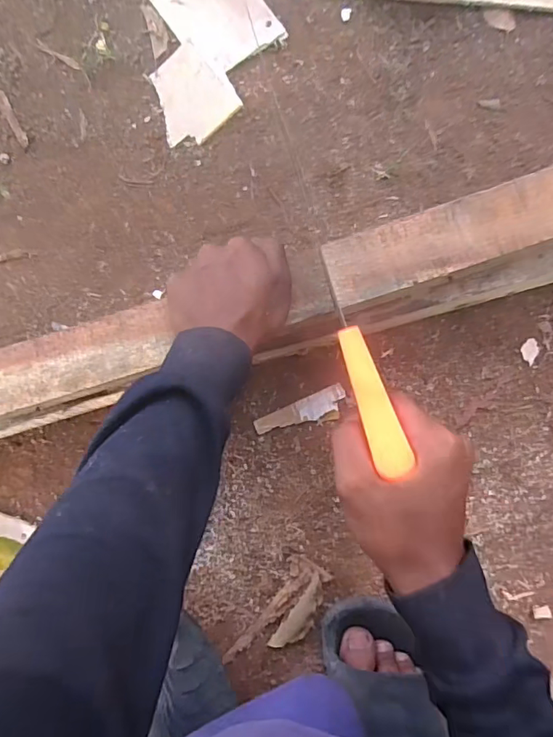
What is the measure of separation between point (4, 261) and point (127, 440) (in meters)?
0.378

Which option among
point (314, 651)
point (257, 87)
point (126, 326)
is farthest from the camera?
point (257, 87)

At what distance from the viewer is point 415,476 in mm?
271

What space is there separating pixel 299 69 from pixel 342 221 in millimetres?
177

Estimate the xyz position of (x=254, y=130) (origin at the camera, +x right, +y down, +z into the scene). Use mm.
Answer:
(-24, -260, 530)

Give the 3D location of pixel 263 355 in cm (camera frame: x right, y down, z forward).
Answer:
(-1.3, -1.3, 48.4)

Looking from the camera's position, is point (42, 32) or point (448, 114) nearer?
point (448, 114)

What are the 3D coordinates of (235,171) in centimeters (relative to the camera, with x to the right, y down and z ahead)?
(-4.5, -21.5, 53.2)

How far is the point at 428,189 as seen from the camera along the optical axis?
50.1cm

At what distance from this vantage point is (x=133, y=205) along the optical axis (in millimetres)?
541

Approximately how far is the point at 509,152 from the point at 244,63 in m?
0.295

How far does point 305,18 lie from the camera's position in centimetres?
52.7

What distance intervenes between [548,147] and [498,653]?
45.9 centimetres

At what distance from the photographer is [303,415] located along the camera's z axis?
1.619 ft

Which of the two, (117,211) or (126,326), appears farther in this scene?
(117,211)

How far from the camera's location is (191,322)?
0.381 m

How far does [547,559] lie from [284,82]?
1.815ft

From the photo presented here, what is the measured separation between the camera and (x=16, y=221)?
55.7 centimetres

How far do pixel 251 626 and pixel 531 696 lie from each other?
11.23 inches

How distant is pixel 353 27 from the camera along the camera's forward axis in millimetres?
521

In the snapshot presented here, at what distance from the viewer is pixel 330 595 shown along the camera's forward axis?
481mm

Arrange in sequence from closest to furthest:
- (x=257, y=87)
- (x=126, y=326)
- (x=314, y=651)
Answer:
1. (x=126, y=326)
2. (x=314, y=651)
3. (x=257, y=87)

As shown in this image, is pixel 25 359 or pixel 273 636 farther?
pixel 273 636
